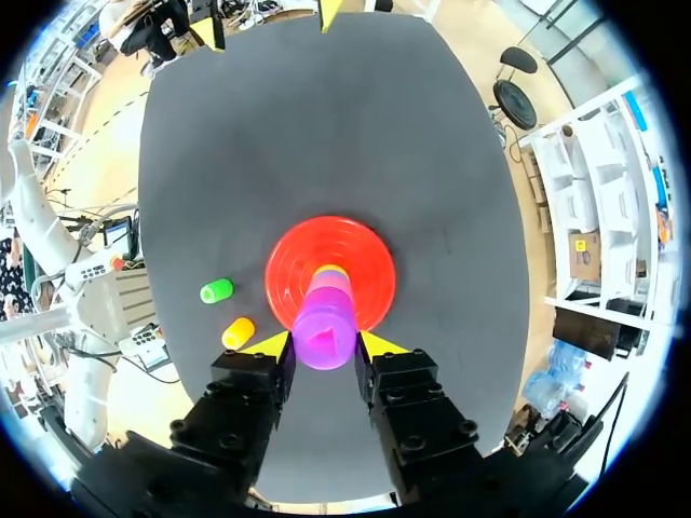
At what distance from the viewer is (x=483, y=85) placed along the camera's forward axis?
1014 millimetres

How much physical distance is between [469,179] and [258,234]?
0.333 meters

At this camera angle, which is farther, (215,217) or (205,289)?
(215,217)

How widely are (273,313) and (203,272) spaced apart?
125 millimetres

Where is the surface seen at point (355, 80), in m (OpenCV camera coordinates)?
(0.039, -0.288, 0.302)

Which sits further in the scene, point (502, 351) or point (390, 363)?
point (502, 351)

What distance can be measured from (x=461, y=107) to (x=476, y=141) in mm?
73

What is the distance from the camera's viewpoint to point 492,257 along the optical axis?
307mm

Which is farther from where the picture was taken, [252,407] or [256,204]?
[256,204]

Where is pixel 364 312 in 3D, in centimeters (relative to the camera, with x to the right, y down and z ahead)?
(4.1, 7.7, 28.4)

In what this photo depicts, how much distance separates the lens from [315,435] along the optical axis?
311mm

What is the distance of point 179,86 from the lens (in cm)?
29.7

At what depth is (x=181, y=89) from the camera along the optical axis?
0.297 metres

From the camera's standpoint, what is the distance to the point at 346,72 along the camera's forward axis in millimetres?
302

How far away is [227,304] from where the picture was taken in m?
0.307

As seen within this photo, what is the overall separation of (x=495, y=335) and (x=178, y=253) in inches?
21.73

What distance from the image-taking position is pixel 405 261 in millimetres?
307
